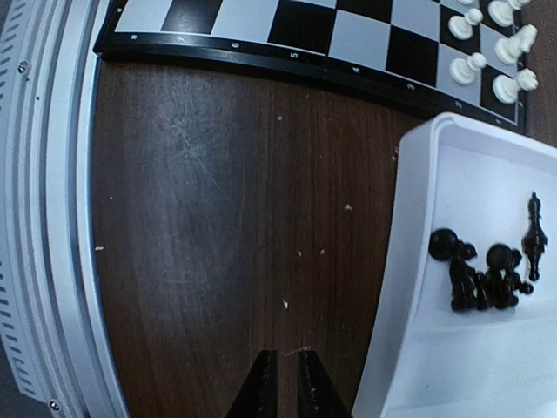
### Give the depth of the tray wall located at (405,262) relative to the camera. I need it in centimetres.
Approximately 13.4 centimetres

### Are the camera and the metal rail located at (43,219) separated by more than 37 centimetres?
No

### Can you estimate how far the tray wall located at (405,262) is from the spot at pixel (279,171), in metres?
Approximately 0.080 metres

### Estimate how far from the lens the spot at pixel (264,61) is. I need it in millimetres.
Approximately 141 millimetres

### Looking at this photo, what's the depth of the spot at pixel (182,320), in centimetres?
Approximately 16.2 centimetres

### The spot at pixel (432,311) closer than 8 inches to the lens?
Yes

